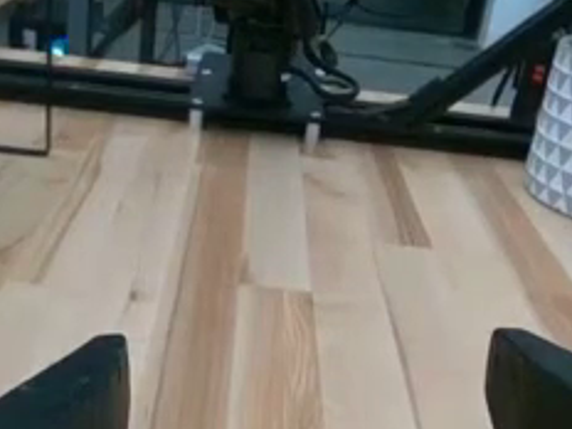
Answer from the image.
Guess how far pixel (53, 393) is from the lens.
8.3 cm, roughly.
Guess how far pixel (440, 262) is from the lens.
54.0 cm, roughly.
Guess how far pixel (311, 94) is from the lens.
75.8 cm, roughly.
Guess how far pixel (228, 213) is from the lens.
56.5 cm, roughly.
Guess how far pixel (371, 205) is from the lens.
61.6 cm, roughly.
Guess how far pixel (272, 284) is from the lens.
47.9 cm, roughly.
